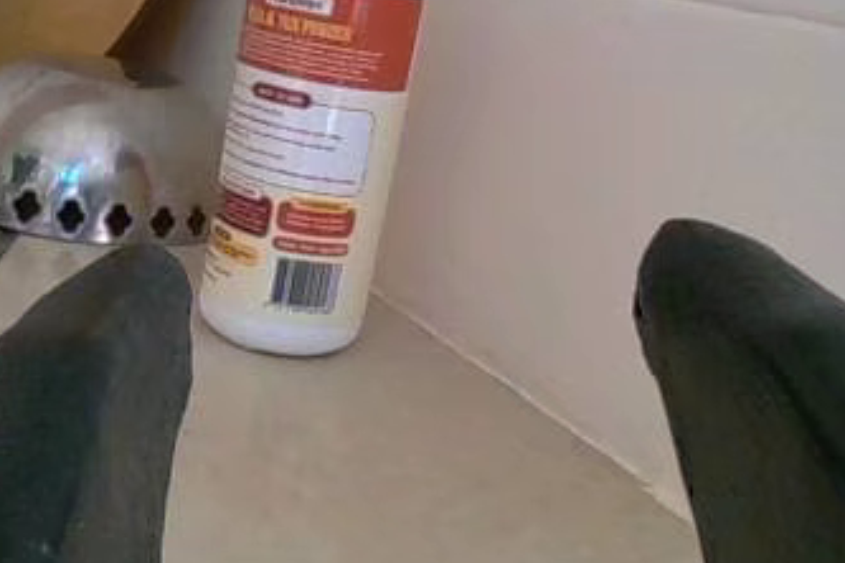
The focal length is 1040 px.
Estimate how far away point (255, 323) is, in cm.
29.4
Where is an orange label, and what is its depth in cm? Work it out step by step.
Pixel: (305, 112)
Edges: (227, 135), (392, 164)
Size in the image = √((392 - 227)² + (164 - 135)²) = 168 px
Actual size ≈ 4.7 cm
Depth = focal length × actual size / size in the image = 1040 × 4.7 / 168 = 29.1 cm
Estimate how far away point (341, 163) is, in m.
0.284
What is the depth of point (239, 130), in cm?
29.2
